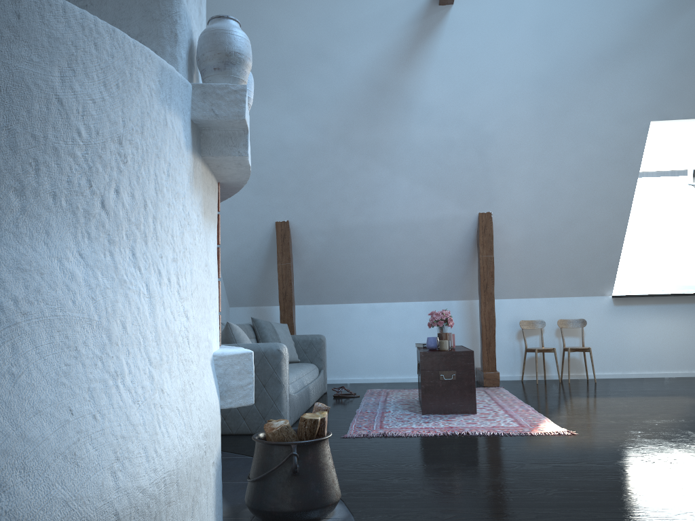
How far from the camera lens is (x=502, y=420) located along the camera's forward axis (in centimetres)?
434

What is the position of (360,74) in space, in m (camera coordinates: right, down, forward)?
(0.12, -1.75, 5.69)

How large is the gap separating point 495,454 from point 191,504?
2138 mm

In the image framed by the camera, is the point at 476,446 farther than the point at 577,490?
Yes

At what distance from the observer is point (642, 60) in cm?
549

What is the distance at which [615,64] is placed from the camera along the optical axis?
551 cm

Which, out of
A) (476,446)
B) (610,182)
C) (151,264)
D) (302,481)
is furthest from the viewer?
(610,182)

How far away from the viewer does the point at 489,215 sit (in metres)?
6.47

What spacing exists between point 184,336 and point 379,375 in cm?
554

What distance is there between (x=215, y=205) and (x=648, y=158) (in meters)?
6.37

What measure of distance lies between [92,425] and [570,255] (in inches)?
247

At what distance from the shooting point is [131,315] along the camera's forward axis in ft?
5.13

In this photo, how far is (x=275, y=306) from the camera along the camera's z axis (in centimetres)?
738

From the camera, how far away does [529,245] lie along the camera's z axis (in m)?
6.70

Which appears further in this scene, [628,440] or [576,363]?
[576,363]

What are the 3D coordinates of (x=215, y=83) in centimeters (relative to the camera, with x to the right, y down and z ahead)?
(-47, -64, 215)

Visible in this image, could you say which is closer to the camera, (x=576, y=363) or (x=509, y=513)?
(x=509, y=513)

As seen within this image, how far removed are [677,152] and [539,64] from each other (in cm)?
255

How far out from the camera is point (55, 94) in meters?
1.48

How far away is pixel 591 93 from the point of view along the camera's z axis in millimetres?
5684

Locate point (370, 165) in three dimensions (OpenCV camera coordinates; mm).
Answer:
(235, -986, 6223)

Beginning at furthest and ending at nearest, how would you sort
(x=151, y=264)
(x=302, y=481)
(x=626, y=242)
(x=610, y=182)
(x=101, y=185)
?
1. (x=626, y=242)
2. (x=610, y=182)
3. (x=302, y=481)
4. (x=151, y=264)
5. (x=101, y=185)

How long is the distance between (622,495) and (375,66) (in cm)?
428
